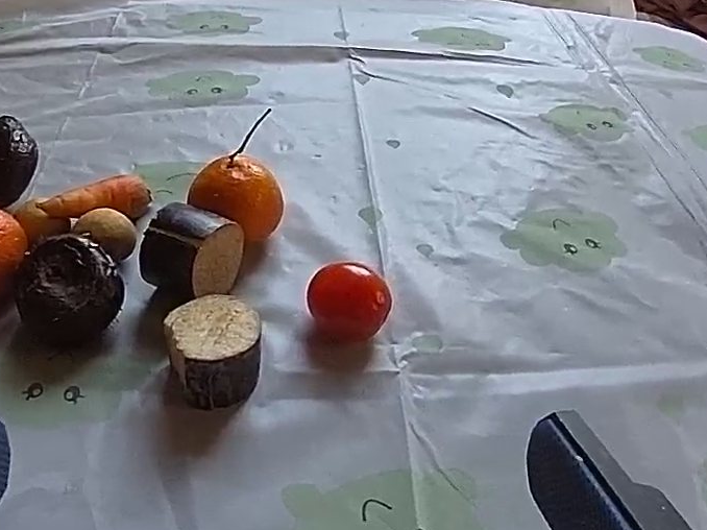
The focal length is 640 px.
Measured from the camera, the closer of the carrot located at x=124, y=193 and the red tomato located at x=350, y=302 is the red tomato.
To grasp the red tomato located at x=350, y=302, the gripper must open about 3.0 centimetres.
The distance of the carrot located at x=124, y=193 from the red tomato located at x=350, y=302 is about 11.4 centimetres.
